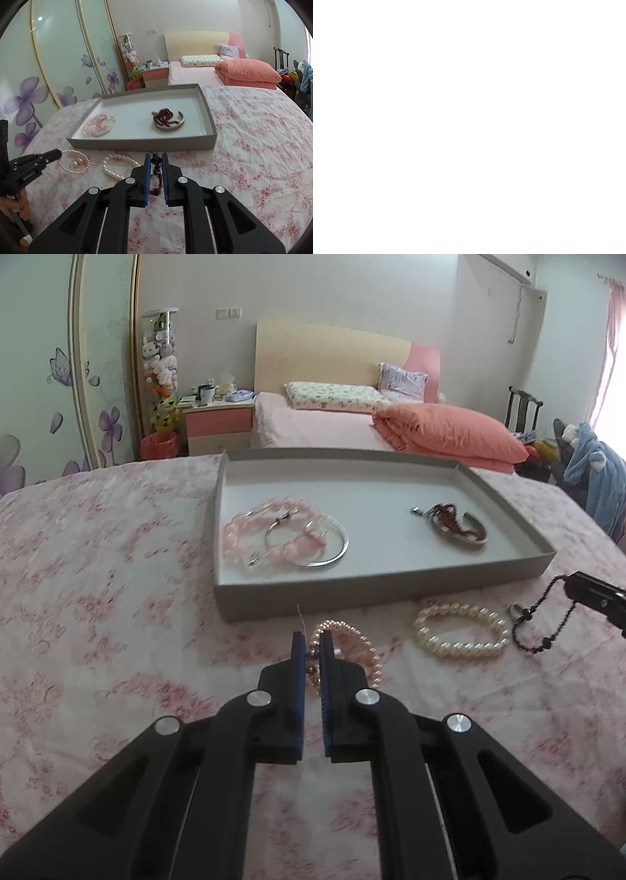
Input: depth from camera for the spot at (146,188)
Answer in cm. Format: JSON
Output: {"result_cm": 7.5}
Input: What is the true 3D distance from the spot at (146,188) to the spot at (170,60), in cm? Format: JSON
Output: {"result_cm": 226.2}
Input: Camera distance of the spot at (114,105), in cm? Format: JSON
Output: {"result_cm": 38.6}
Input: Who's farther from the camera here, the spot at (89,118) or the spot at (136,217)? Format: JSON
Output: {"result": "spot at (89,118)"}
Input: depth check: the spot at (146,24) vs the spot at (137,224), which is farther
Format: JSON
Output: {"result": "spot at (146,24)"}
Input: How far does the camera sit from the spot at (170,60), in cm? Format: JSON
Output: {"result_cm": 194.9}
